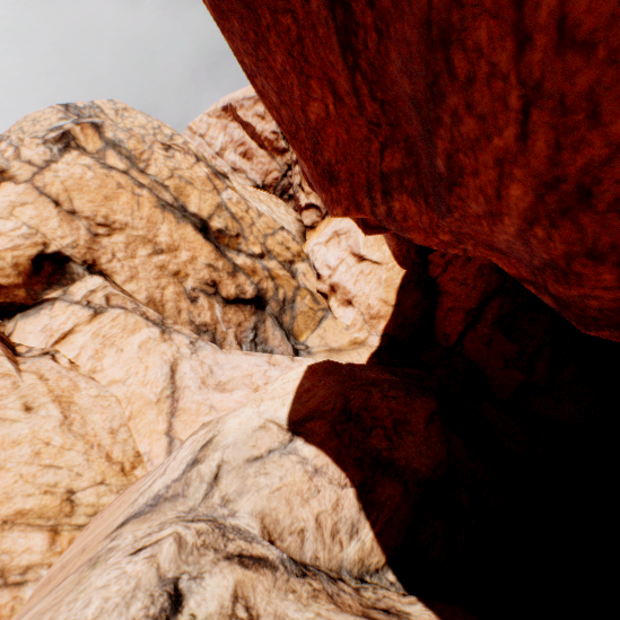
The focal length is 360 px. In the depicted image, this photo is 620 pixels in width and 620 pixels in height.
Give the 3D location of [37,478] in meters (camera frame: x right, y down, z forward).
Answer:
(-6.50, 4.02, 8.14)

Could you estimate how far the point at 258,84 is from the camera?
139 inches

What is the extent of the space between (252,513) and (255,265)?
17645mm

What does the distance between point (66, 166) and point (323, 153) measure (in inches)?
728

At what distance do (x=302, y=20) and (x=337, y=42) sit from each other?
0.30 metres

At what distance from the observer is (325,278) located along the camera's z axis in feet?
77.4

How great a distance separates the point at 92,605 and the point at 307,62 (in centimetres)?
548

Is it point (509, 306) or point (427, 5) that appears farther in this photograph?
point (509, 306)

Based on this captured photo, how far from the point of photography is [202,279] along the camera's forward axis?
19080mm

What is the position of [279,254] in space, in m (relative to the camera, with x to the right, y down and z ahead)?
(-2.02, -3.52, 23.26)

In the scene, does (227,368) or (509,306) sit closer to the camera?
(227,368)

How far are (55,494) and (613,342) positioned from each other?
21048mm

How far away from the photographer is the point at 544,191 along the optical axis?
5.58ft

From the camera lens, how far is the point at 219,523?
486cm

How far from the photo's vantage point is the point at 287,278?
22.8 m

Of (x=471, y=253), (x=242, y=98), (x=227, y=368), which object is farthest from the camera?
(x=242, y=98)

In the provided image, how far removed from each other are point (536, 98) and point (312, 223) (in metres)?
27.5

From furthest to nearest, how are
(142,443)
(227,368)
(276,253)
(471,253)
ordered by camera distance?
(276,253) → (227,368) → (142,443) → (471,253)

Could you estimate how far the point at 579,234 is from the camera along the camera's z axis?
1.70m

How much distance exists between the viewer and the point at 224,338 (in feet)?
61.0

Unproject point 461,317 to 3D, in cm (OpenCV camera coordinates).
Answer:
(792, 45, 1953)

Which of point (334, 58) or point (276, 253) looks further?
point (276, 253)

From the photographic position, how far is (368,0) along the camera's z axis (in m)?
1.93
